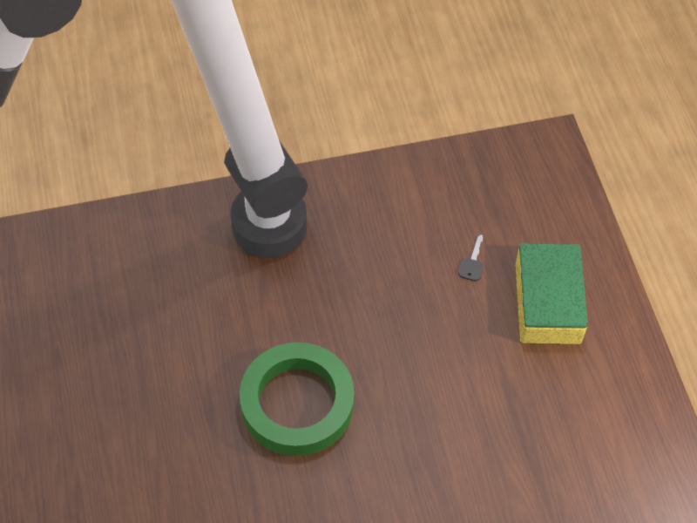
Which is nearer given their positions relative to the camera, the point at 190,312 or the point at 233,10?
the point at 233,10

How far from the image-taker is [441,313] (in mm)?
1355

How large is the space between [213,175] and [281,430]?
109.1 centimetres

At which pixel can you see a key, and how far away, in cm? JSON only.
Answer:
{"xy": [472, 264], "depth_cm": 138.3}

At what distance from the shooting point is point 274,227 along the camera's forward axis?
1367 millimetres

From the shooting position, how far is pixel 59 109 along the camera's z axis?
236.2 centimetres

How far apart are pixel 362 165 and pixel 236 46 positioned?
36.6cm

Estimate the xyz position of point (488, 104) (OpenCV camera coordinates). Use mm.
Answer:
(254, -285, 2379)

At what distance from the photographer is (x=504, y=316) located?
4.442 feet

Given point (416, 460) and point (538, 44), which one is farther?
point (538, 44)

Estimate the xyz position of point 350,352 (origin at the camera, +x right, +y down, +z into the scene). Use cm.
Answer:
(0.2, 9.2, 133.0)

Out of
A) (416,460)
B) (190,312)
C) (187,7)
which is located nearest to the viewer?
(187,7)

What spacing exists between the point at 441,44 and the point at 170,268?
120.3 centimetres

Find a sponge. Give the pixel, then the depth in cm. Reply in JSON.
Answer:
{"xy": [551, 294], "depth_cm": 132.3}

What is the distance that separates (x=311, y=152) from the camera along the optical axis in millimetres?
2318

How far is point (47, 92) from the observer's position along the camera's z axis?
2.382 metres

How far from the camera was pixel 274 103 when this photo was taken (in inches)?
93.50

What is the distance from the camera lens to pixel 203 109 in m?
2.366

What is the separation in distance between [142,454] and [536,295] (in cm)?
42.1
